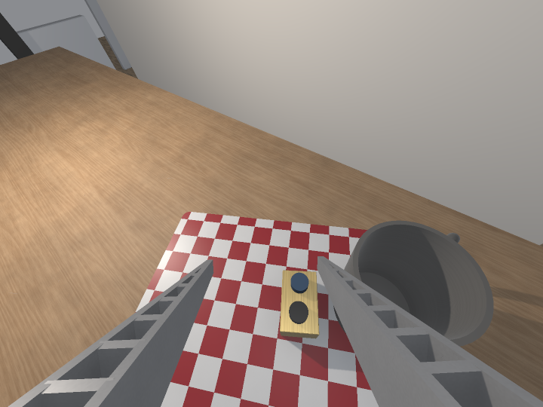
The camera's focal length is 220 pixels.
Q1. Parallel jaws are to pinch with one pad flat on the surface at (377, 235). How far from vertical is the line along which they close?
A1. 89°.

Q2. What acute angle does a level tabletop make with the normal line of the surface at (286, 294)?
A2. 90°.

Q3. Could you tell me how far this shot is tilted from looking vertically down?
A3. 37°.

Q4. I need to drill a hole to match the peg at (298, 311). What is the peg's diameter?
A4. 0.019 meters.

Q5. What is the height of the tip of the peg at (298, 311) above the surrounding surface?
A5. 0.011 meters.

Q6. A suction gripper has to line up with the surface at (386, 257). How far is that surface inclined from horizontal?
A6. 89°.

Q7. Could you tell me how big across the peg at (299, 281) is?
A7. 0.019 meters.

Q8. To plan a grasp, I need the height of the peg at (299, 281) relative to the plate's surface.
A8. 0.011 meters.

